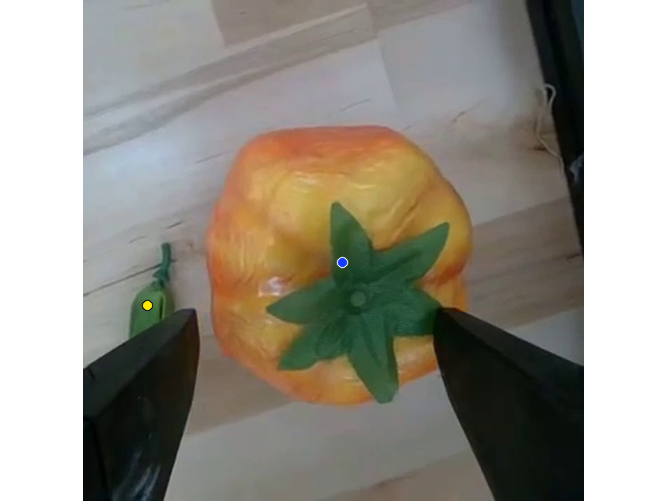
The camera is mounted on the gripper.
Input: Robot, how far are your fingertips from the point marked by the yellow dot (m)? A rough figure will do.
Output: 0.08
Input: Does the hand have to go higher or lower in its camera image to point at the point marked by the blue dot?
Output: up
